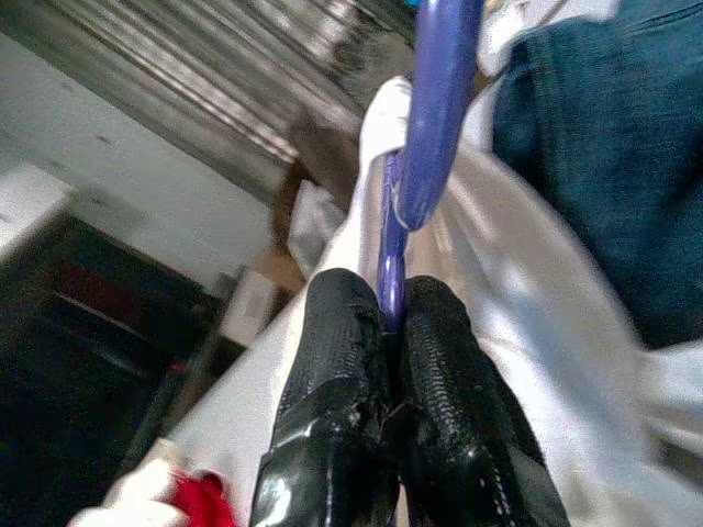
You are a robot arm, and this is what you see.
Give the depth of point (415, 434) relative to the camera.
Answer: about 0.060 m
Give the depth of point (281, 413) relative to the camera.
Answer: about 0.062 m
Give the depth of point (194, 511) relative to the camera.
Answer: about 0.550 m
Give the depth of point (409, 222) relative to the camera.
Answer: about 0.073 m
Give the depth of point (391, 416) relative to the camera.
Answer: about 0.062 m
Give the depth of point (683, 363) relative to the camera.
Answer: about 0.177 m
